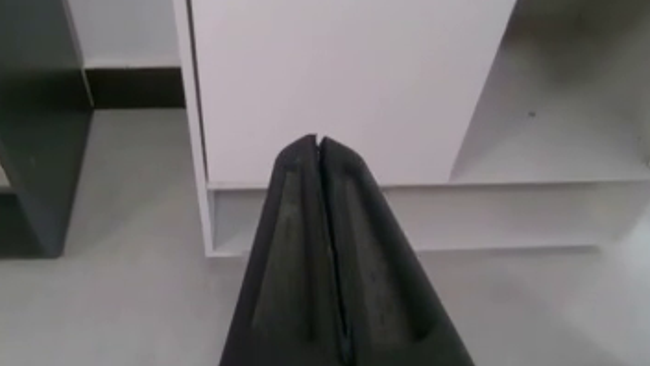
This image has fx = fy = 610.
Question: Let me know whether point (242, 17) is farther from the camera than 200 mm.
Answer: yes

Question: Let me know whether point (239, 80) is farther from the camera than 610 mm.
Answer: no

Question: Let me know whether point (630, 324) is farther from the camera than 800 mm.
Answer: no

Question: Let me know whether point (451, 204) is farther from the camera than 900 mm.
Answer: no

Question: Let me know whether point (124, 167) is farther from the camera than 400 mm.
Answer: yes

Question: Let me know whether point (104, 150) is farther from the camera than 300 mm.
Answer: yes

